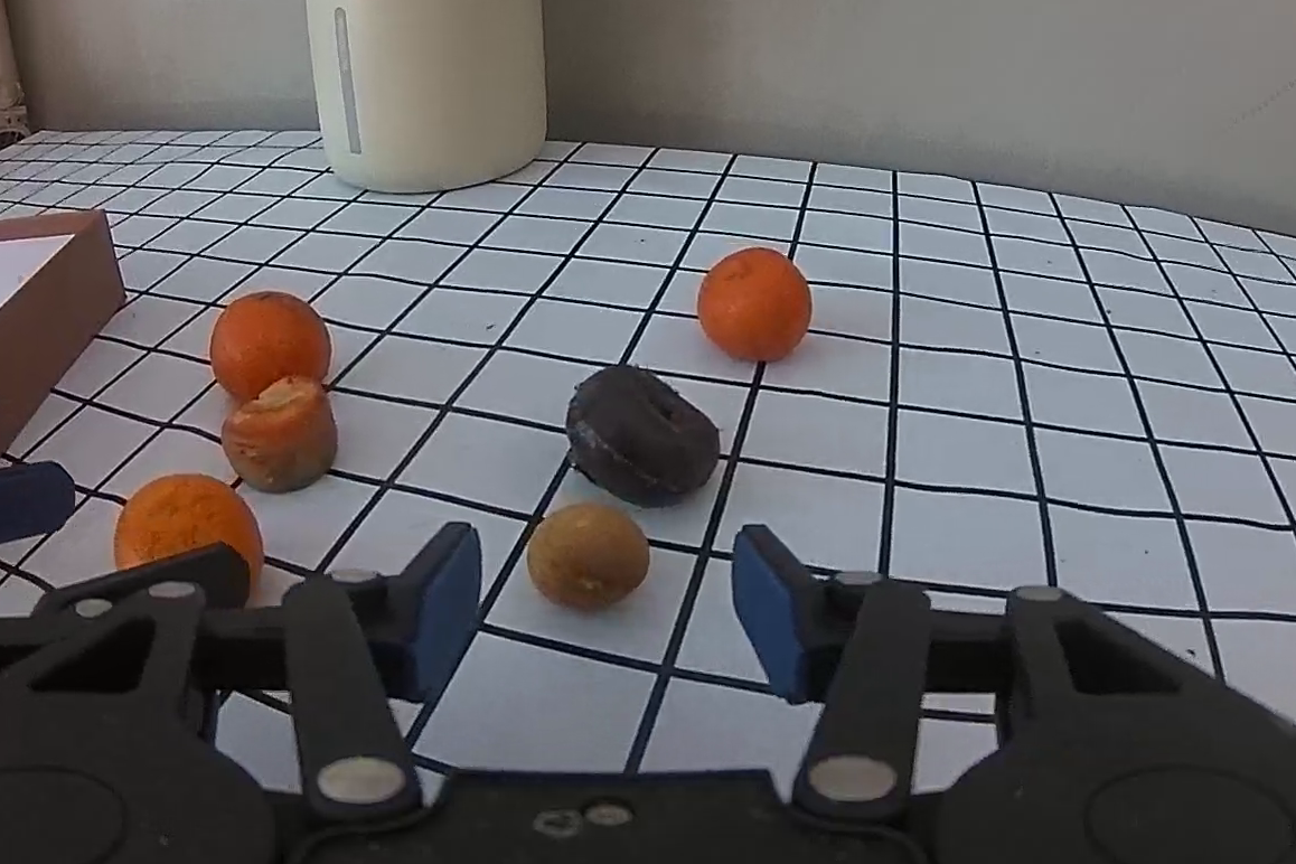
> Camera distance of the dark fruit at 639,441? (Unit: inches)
Estimated at 8.4 inches.
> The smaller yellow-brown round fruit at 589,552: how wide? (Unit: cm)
2.9 centimeters
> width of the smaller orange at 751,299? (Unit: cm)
Around 3.9 centimeters across.
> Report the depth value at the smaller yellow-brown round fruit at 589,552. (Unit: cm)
About 18.6 centimeters from the camera.
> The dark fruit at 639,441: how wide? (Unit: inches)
1.6 inches, roughly.
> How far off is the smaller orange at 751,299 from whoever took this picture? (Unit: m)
About 0.274 meters from the camera.
